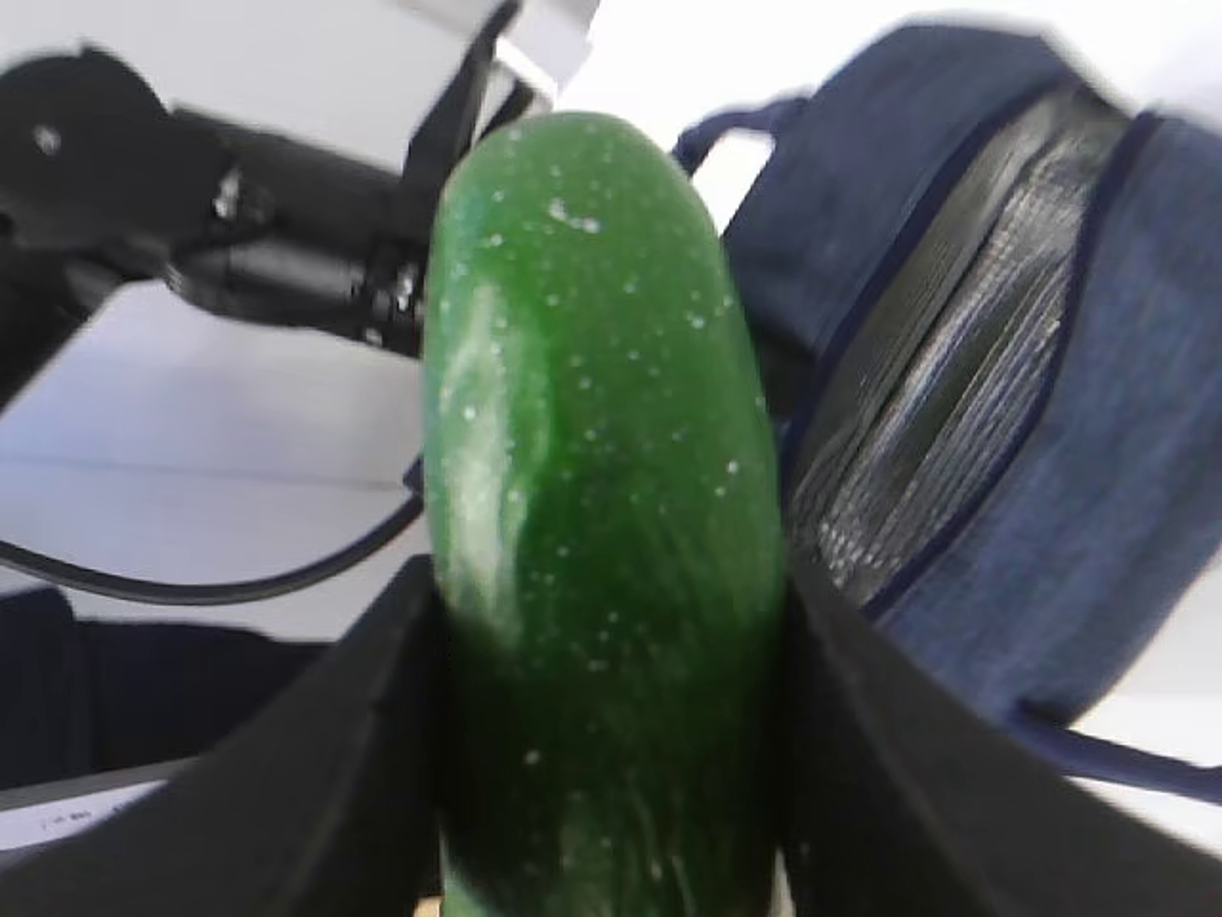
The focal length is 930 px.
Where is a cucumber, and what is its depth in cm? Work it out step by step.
Position in the image: (600, 463)
Edges: (428, 514), (778, 514)
Apparent size = 778 - 428 = 350 px
Actual size ≈ 3.8 cm
Depth = focal length · actual size / apparent size = 930 · 3.8 / 350 = 10.1 cm
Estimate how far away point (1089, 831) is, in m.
0.06
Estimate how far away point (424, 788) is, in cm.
9.5
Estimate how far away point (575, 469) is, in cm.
9.3
